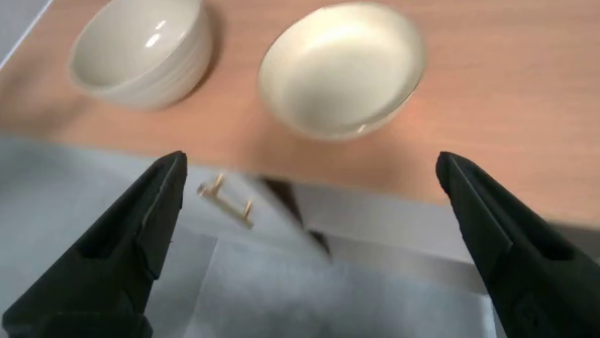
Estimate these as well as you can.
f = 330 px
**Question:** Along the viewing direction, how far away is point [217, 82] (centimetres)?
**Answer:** 39

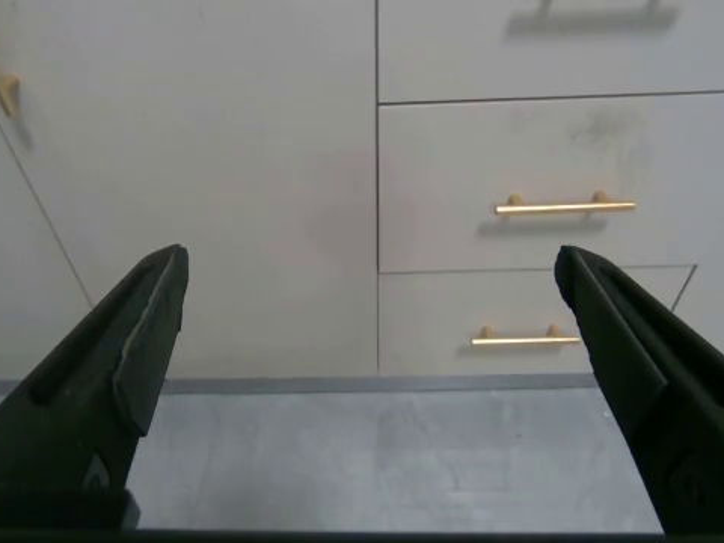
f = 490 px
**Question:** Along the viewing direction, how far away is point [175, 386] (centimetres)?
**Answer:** 84

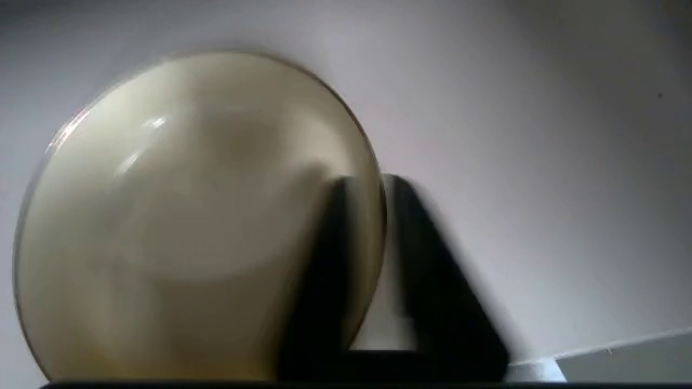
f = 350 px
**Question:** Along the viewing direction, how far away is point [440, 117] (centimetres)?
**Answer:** 17

